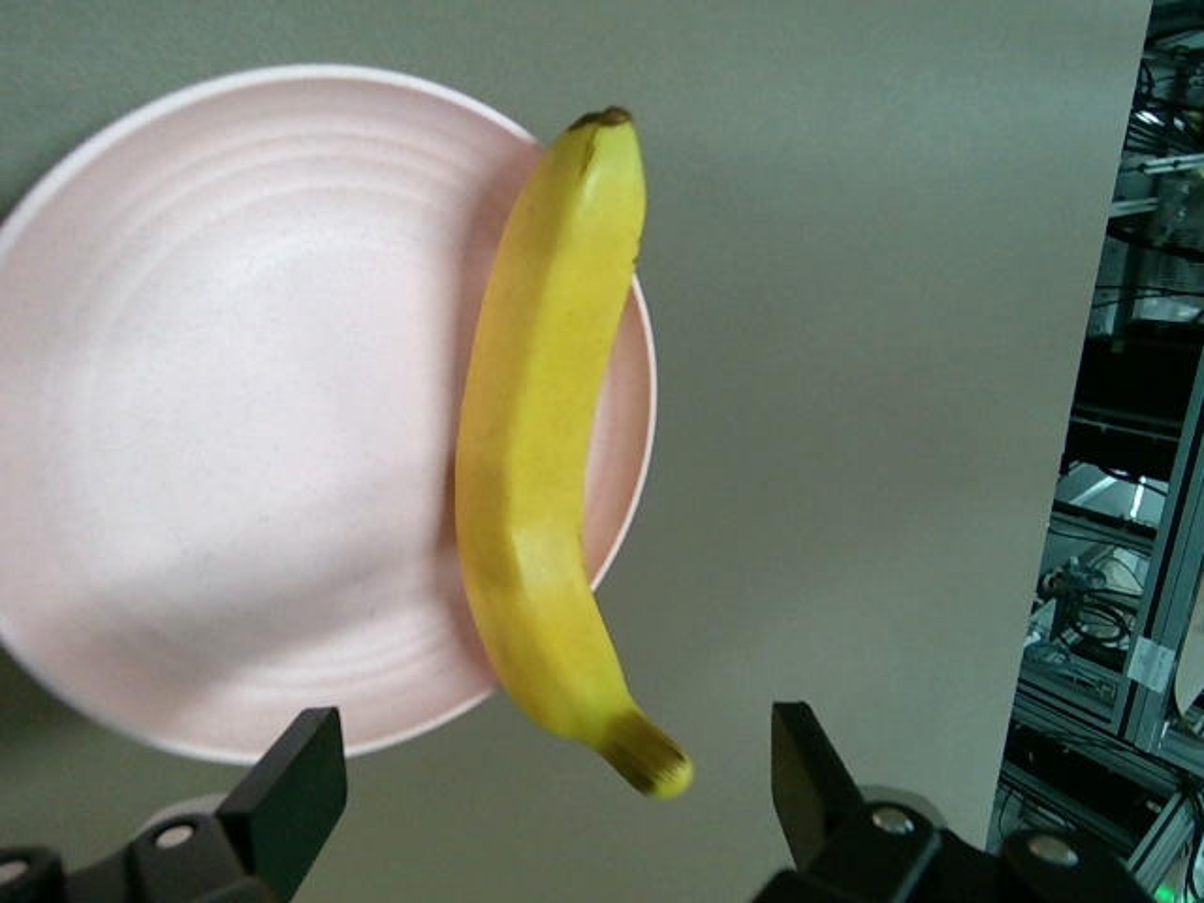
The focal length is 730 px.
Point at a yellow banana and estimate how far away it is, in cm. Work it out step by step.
Location: (546, 452)
Opposite edges: (535, 170), (582, 742)
Apparent size = √((582 − 535)² + (742 − 170)²) = 574 px
Physical size ≈ 16.4 cm
Distance from the camera = focal length × physical size / apparent size = 730 × 16.4 / 574 = 20.9 cm
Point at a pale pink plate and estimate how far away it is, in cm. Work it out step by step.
Location: (228, 435)
Opposite edges: (222, 758), (279, 70)
Apparent size = √((279 − 222)² + (758 − 70)²) = 690 px
Physical size ≈ 18.2 cm
Distance from the camera = focal length × physical size / apparent size = 730 × 18.2 / 690 = 19.3 cm
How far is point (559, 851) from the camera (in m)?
0.325
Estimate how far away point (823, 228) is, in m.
0.329
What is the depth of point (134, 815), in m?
0.209
